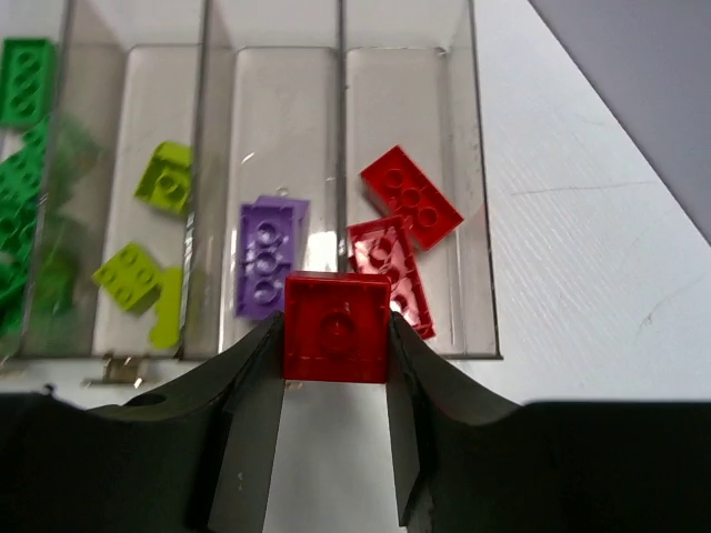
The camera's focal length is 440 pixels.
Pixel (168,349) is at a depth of 24.6 cm.
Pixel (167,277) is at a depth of 24.6 cm.
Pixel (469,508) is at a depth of 5.3 cm.
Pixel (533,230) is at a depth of 29.3 cm.
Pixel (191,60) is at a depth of 31.0 cm.
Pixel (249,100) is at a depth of 30.5 cm.
